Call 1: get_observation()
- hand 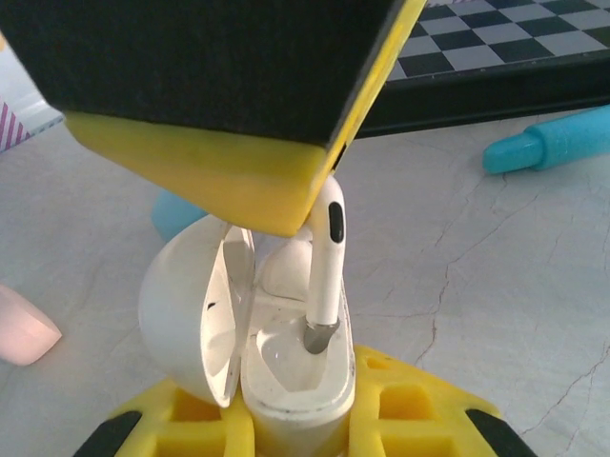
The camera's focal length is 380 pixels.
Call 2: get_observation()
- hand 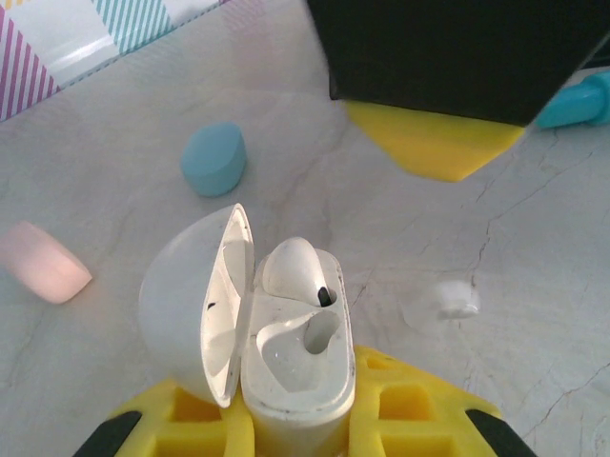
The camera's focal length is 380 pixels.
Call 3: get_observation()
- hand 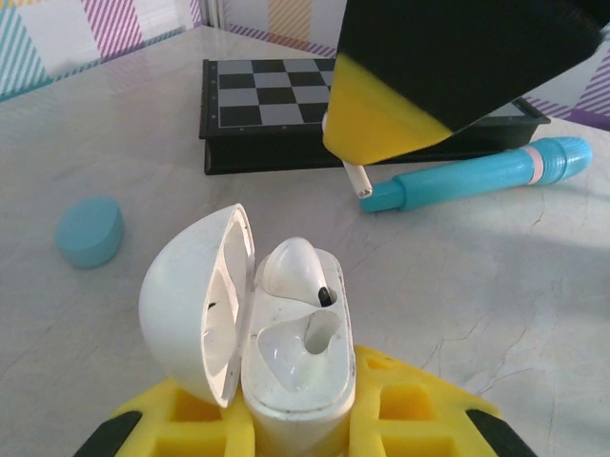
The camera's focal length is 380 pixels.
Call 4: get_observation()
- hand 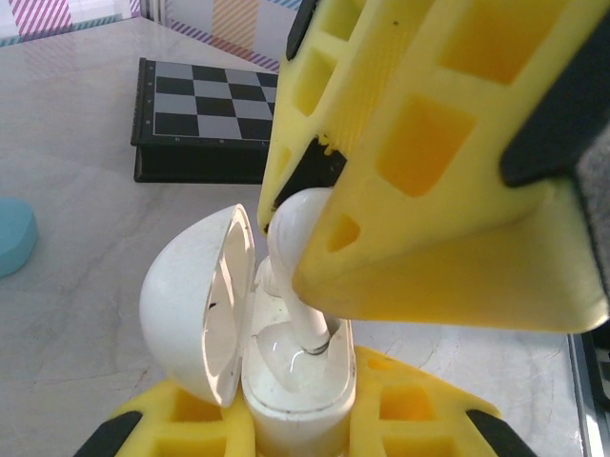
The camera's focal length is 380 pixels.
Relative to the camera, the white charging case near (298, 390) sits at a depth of 6.0 centimetres.
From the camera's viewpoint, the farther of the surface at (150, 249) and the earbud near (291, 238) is the surface at (150, 249).
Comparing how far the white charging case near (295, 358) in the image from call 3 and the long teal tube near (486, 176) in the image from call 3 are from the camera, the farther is the long teal tube.
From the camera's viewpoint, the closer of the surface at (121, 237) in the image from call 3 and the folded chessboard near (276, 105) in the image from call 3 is the surface at (121, 237) in the image from call 3.
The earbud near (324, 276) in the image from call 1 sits 6.8 centimetres from the camera.
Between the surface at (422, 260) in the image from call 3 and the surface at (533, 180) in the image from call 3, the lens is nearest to the surface at (422, 260) in the image from call 3.
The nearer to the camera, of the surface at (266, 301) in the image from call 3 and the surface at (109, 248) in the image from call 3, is the surface at (266, 301) in the image from call 3.
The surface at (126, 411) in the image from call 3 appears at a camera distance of 6.1 centimetres.
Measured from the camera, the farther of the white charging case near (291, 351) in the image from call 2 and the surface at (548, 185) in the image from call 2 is the surface at (548, 185) in the image from call 2.
